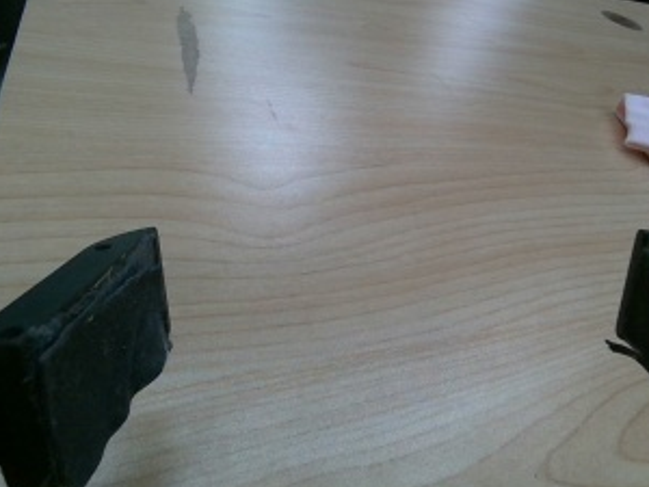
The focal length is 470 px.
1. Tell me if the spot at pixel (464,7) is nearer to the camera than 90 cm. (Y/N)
Y.
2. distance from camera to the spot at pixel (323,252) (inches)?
6.4 in.
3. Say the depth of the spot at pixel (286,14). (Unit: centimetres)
29.5 cm.
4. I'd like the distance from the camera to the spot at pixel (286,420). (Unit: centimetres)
11.9 cm.
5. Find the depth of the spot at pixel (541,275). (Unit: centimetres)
17.8 cm.
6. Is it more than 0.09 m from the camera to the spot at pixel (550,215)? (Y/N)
Y.
